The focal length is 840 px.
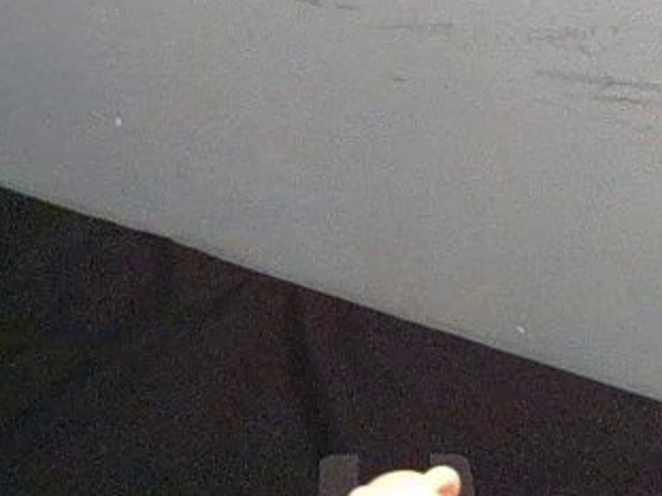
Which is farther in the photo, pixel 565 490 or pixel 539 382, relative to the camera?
pixel 539 382

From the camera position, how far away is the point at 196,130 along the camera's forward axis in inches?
20.72

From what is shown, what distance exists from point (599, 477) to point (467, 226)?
0.481 feet

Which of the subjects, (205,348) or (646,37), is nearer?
(646,37)

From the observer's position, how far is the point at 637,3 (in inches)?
14.30

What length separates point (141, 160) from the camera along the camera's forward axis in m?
0.562

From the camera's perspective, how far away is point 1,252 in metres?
0.558

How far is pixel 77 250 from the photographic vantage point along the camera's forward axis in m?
0.559

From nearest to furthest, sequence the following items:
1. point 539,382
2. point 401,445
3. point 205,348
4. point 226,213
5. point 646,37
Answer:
point 646,37 → point 401,445 → point 539,382 → point 205,348 → point 226,213

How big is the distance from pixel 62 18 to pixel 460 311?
12.53 inches

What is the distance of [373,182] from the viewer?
1.556ft

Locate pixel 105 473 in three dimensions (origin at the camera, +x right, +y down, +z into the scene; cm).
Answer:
(-10.2, 10.2, 38.5)

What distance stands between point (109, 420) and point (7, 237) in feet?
0.708

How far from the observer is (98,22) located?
531mm

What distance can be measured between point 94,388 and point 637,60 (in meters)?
0.310

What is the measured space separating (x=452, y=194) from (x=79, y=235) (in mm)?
268

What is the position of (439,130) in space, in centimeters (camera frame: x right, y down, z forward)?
(5.8, -6.2, 44.0)

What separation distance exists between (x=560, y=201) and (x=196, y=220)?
24.6cm

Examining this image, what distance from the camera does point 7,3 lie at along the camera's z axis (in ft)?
1.855

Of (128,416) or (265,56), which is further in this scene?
(265,56)

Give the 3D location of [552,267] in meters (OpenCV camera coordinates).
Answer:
(0.117, 0.010, 0.439)

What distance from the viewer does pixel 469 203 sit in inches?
17.67

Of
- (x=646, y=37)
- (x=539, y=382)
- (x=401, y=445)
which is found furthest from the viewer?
(x=539, y=382)
